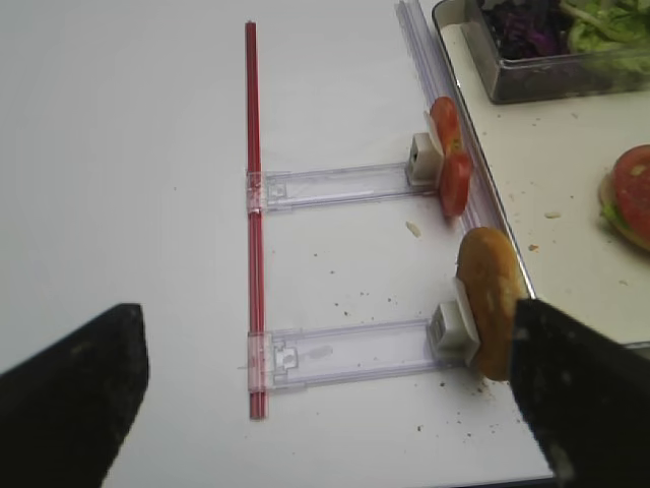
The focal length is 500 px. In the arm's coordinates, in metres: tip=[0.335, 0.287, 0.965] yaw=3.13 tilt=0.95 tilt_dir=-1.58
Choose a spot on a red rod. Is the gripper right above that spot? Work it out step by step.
Red rod: at (256, 264)
Going straight down, the gripper lands at: (326, 462)
Gap right in the image ~ -0.052 m
Gap up in the image ~ 0.133 m
Image right, in the arm's axes = (cos(yaw), sin(yaw)) = (cos(3.13), sin(3.13)) = (-1.000, 0.012)
Image up, in the arm's axes = (-sin(yaw), cos(yaw)) = (-0.012, -1.000)
Move = gap right * image right + gap up * image up = -0.052 * (-1.000, 0.012) + 0.133 * (-0.012, -1.000) = (0.050, -0.134) m
Goal = tip + move = (0.335, 0.287) + (0.050, -0.134) = (0.385, 0.153) m
Length of the move = sqrt(0.050**2 + (-0.134)**2) = 0.143 m
Lined up (within 0.02 m)? 0.143 >= 0.02, so no
